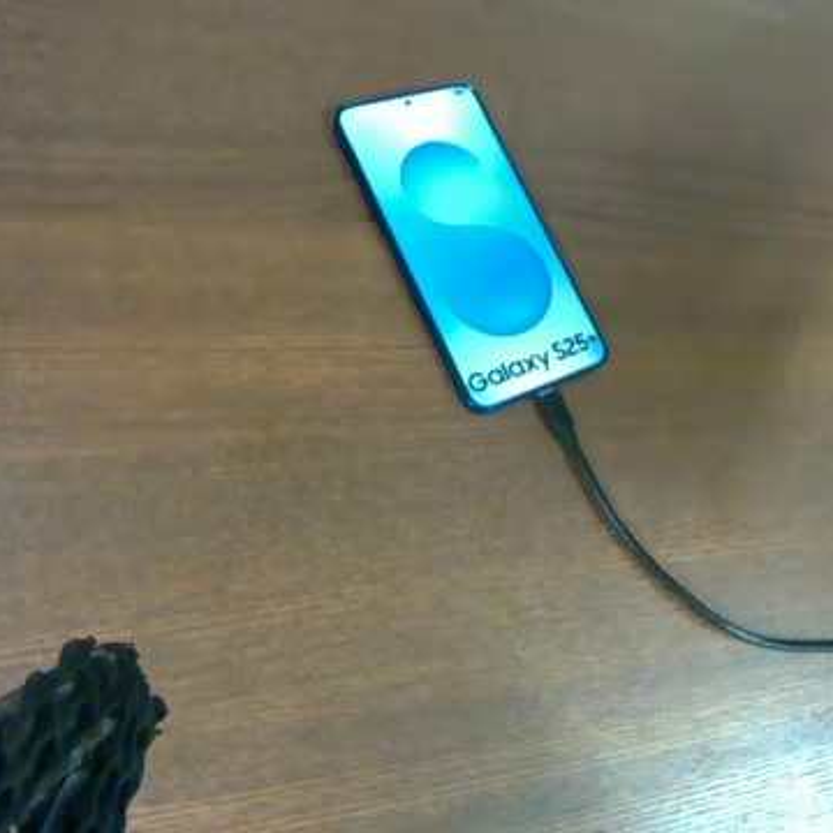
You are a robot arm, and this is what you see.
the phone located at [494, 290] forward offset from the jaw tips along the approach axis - 257 millimeters
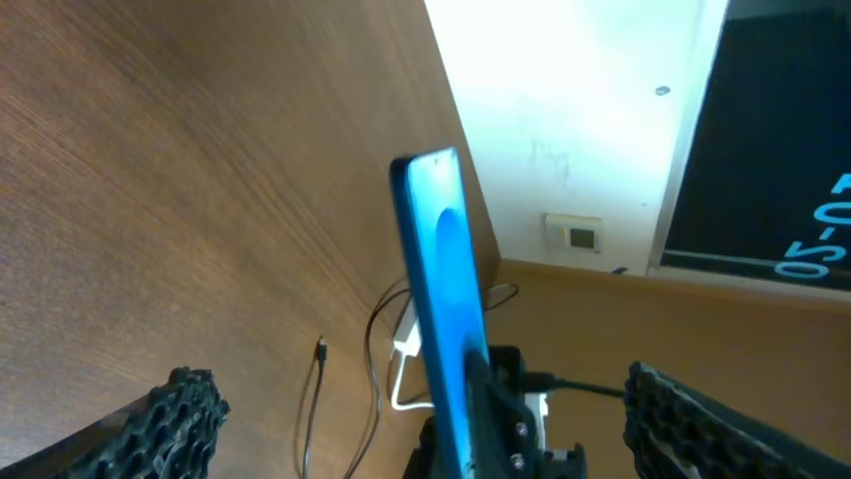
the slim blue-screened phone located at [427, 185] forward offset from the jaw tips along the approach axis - 103 millimeters
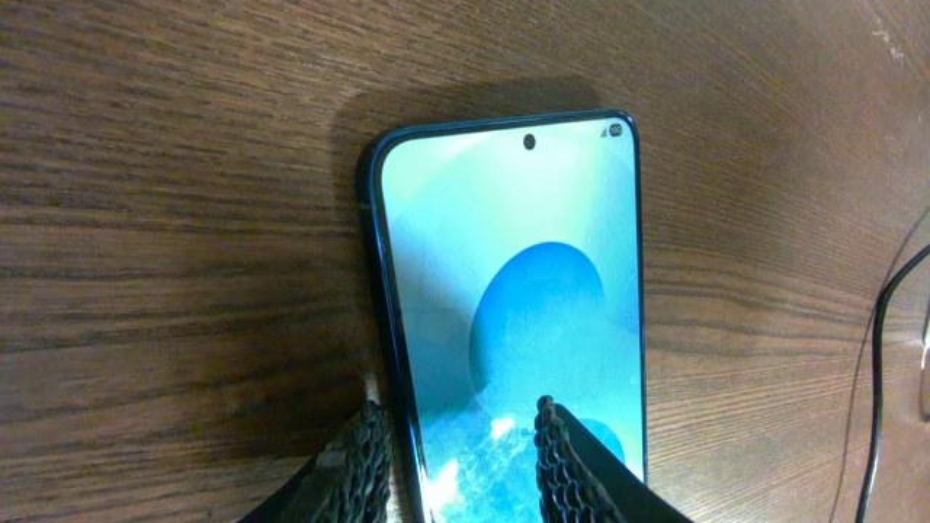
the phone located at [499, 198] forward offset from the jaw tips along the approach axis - 24 millimeters
